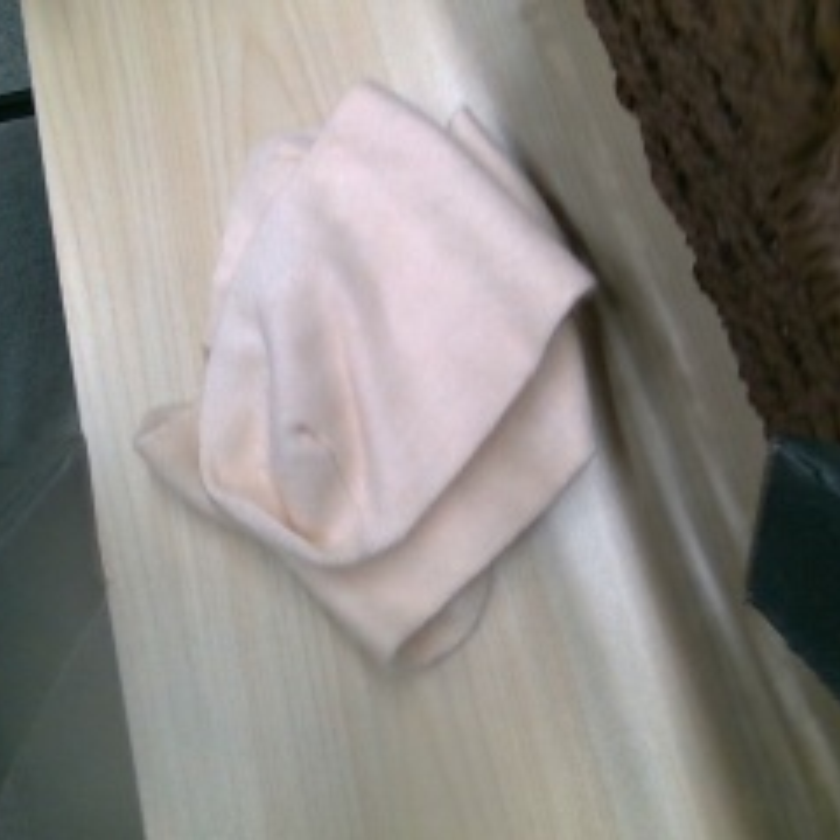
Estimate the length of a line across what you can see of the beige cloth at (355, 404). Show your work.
Actual size ≈ 10.9 cm
Edge pixels: (263, 542), (514, 171)
Size in the image = √((514 − 263)² + (542 − 171)²) = 448 px
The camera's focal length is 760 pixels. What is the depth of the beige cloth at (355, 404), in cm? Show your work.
Depth = focal length × actual size / size in the image = 760 × 10.9 / 448 = 18.5 cm
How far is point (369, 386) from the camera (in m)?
0.17
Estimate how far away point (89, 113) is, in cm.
23.4
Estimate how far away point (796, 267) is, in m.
0.13
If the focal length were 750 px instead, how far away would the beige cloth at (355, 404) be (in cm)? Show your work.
Depth = focal length × actual size / size in the image = 750 × 10.9 / 448 = 18.2 cm
